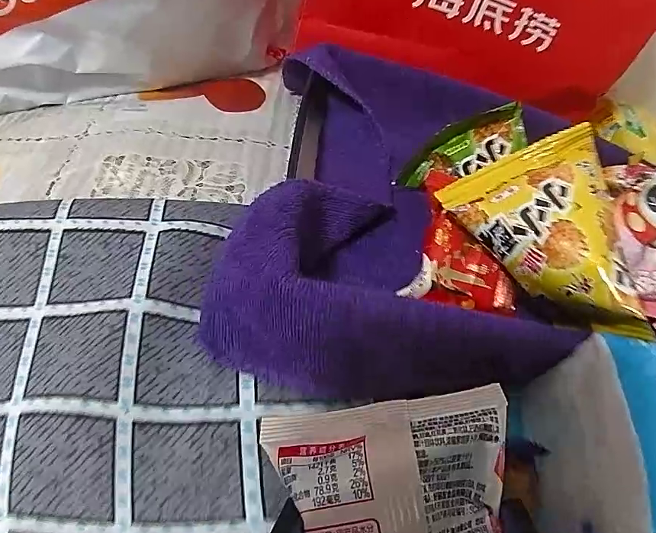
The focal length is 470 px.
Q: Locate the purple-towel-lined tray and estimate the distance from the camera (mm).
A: [336, 319], 141 mm
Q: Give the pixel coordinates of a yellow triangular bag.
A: [546, 235]
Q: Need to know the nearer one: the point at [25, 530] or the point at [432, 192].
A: the point at [25, 530]
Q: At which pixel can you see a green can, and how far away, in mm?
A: green can not visible
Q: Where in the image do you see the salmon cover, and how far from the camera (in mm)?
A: not in view
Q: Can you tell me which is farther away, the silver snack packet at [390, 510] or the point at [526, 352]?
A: the point at [526, 352]
